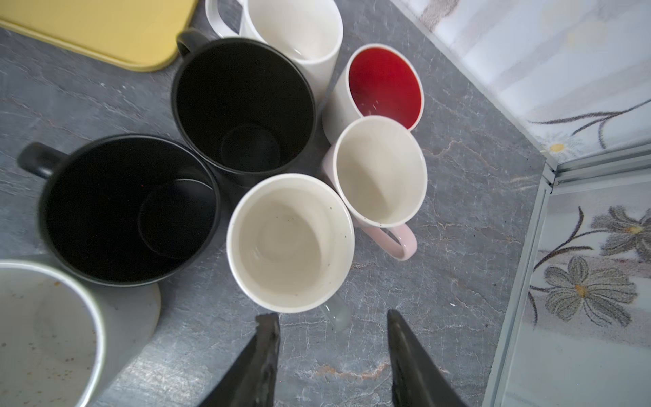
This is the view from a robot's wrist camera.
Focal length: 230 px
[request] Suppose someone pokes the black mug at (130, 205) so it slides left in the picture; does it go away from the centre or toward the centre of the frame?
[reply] Away from the centre.
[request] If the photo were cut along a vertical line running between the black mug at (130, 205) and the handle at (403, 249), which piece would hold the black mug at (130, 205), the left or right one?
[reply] Left.
